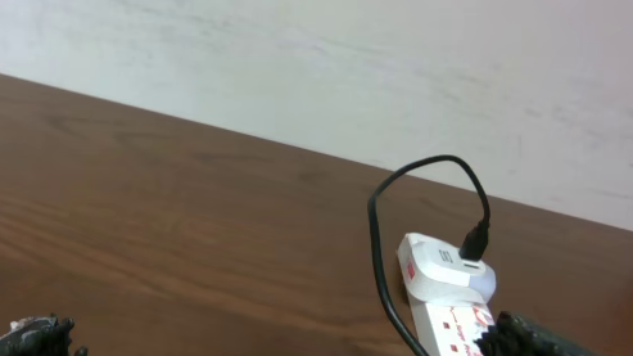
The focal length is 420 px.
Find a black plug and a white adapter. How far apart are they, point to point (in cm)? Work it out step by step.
Black plug: at (475, 242), depth ≈ 33.3 cm
White adapter: at (450, 282), depth ≈ 32.5 cm
Difference in the image plane ≈ 3.9 cm
Depth difference = 33.3 - 32.5 = 0.8 cm
Total distance = √(difference in the image plane² + depth difference²) = √(3.9² + 0.8²) = 4.0 cm
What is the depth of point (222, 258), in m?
0.366
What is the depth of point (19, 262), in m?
0.315
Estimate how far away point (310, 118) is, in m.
0.605
